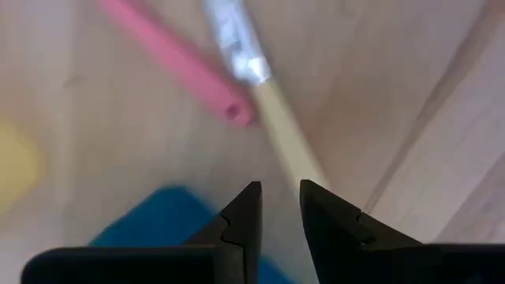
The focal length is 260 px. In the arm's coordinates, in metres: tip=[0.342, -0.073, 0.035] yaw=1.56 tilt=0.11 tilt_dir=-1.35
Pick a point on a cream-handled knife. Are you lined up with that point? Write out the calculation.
Cream-handled knife: pixel (288, 140)
Going straight down, the gripper lands at: (280, 151)
Offset right in the picture: about 0.004 m
Offset up in the picture: about 0.007 m
Picture right, in the arm's axes = (cos(yaw), sin(yaw)) = (cos(1.56), sin(1.56)) = (0.011, 1.000)
Picture up, in the arm's axes = (-sin(yaw), cos(yaw)) = (-1.000, 0.011)
Move = offset right * picture right + offset up * picture up = 0.004 * (0.011, 1.000) + 0.007 * (-1.000, 0.011) = (-0.007, 0.004) m
New position = tip + move = (0.342, -0.073) + (-0.007, 0.004) = (0.335, -0.069) m
Length of the move = sqrt((-0.007)^2 + 0.004^2) = 0.008 m
Lined up (within 0.02 m)? 0.008 < 0.02, so yes
